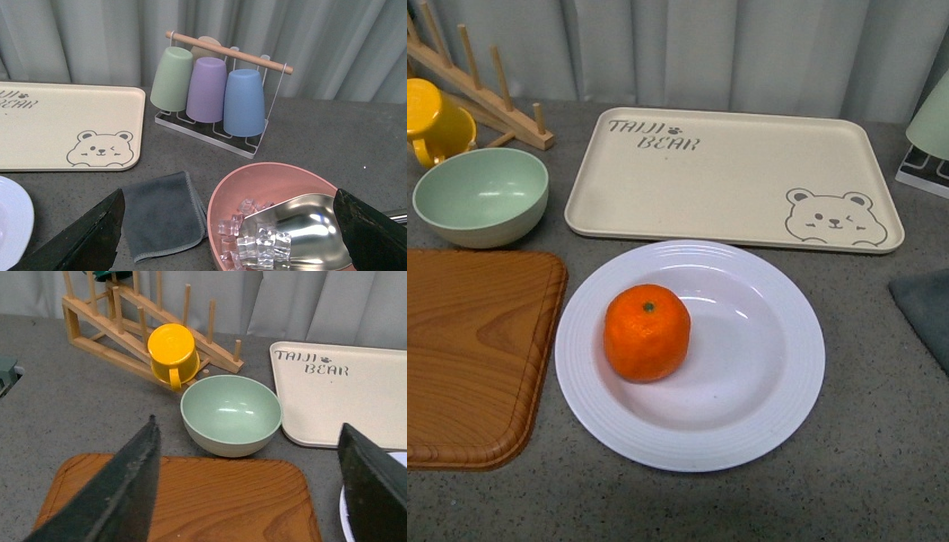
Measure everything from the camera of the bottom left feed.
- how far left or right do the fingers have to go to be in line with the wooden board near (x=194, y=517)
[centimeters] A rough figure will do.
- About 3 cm to the left, I think.
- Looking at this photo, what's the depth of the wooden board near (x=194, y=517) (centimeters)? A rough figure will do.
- 39 cm or so.
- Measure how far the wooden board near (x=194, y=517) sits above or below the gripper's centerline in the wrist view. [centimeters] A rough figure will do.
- About 27 cm down.
